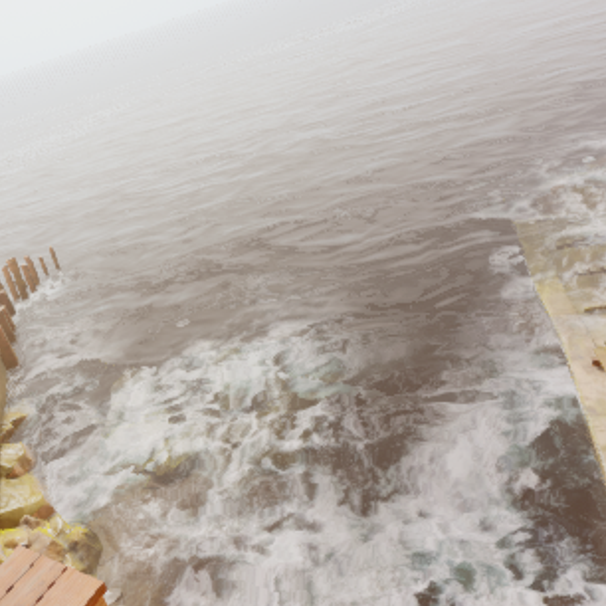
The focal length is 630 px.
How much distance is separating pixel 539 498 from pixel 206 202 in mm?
25126

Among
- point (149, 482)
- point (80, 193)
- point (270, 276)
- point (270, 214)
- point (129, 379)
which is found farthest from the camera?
point (80, 193)

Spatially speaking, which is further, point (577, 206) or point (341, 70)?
point (341, 70)

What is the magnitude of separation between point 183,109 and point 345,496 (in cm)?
6028

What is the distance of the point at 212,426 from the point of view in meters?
16.0

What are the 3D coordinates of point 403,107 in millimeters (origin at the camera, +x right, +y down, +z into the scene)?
(6343, -12537, 39436)

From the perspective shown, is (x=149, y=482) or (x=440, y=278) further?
(x=440, y=278)

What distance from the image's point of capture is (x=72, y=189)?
154ft

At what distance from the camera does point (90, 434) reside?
18.1 m

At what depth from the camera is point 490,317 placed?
1723 centimetres

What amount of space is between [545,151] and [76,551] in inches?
892

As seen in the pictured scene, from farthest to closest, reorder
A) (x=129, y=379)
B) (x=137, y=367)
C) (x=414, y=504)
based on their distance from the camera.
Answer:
(x=137, y=367), (x=129, y=379), (x=414, y=504)

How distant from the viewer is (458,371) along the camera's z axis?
51.8ft

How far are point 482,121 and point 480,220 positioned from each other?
12.0 m

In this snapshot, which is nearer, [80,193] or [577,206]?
[577,206]

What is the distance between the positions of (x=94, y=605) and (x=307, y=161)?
3375 centimetres

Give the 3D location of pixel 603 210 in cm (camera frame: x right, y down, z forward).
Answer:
(880, -283, 1913)

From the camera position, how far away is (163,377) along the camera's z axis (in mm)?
18835

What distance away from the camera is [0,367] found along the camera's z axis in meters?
20.3

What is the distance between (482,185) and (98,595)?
968 inches

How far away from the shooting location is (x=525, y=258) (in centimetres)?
1787

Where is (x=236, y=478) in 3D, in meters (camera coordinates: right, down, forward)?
(-1.46, 3.59, 14.16)

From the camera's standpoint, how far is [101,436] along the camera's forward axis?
17091 millimetres
